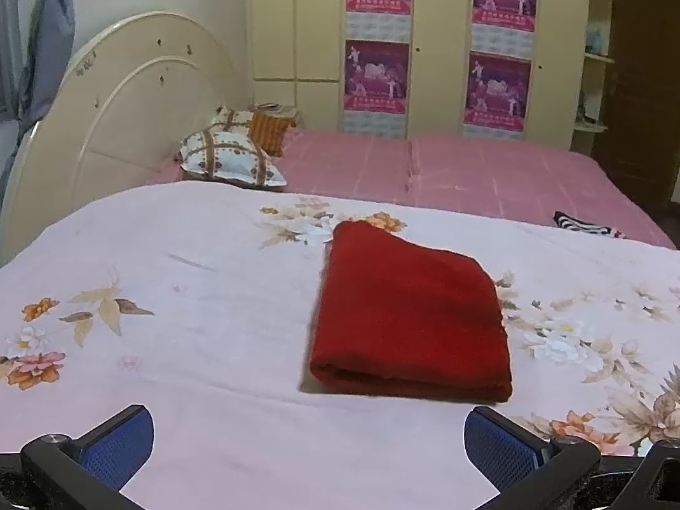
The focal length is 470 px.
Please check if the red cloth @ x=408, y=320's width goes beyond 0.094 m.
Yep
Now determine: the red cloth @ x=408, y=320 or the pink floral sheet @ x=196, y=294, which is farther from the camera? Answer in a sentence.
Between the red cloth @ x=408, y=320 and the pink floral sheet @ x=196, y=294, the one lying at greater depth is the pink floral sheet.
